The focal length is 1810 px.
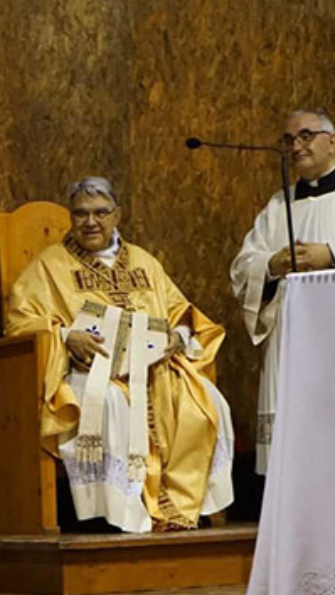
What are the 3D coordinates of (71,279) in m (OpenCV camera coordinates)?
(-0.39, -0.07, 7.39)

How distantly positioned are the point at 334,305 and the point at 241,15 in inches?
190

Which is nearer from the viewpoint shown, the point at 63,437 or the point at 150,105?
the point at 63,437

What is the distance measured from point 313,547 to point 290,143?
4.13 metres

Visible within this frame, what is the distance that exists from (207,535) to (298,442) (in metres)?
2.73

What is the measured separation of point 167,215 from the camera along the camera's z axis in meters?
8.36

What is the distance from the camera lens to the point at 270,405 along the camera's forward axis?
762cm

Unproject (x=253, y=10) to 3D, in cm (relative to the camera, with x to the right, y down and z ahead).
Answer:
(40, -136, 867)

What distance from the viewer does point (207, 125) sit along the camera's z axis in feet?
27.8

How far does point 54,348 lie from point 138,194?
5.26 feet

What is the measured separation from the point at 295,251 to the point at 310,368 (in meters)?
3.48

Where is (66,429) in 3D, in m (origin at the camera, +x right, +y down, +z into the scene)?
(-0.38, 0.50, 6.78)

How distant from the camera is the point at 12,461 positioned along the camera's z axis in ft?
23.0

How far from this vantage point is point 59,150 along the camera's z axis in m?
8.12

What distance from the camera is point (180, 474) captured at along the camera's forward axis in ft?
23.3

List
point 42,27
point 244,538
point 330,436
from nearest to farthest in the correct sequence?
1. point 330,436
2. point 244,538
3. point 42,27

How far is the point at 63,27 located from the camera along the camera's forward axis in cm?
820

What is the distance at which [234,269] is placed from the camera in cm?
783

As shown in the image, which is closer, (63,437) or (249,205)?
(63,437)

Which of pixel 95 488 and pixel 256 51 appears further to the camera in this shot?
pixel 256 51

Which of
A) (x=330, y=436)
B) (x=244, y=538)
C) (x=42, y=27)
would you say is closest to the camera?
(x=330, y=436)

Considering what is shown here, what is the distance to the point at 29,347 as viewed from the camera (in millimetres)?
6939

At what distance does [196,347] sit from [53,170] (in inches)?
47.3
